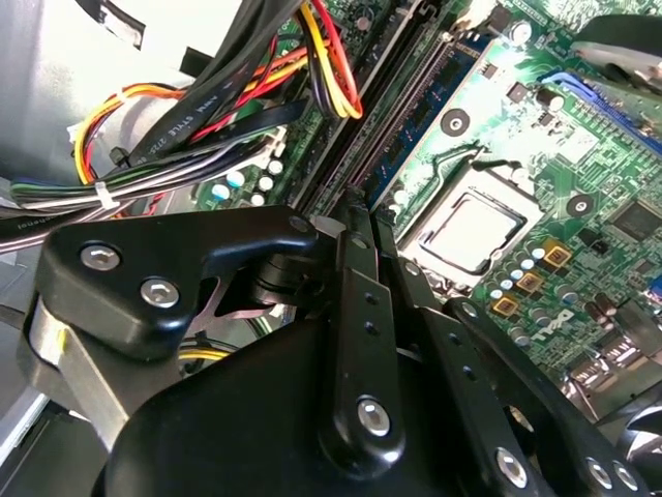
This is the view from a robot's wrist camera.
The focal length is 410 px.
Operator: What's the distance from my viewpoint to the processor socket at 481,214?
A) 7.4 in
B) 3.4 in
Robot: A
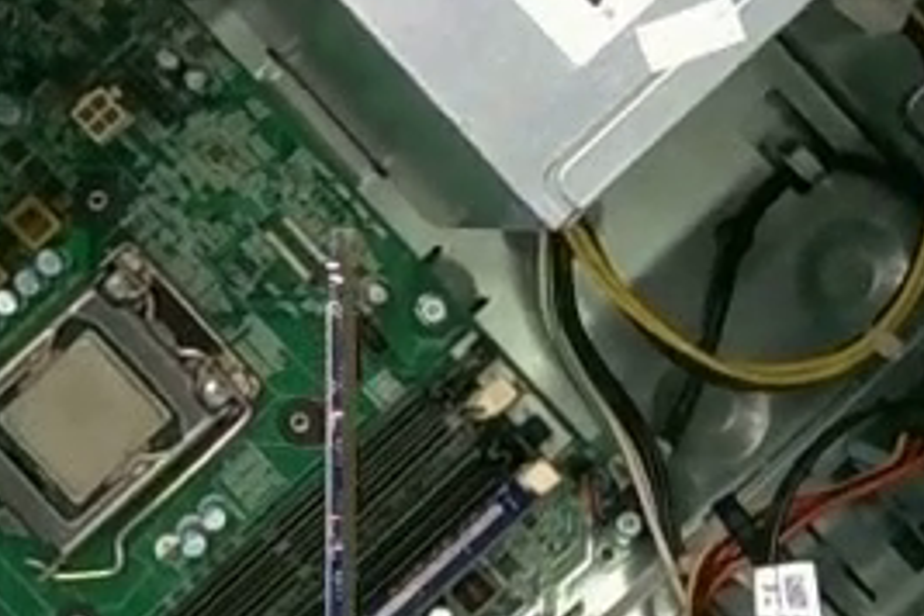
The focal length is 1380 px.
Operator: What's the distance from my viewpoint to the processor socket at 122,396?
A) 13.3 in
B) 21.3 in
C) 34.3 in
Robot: A
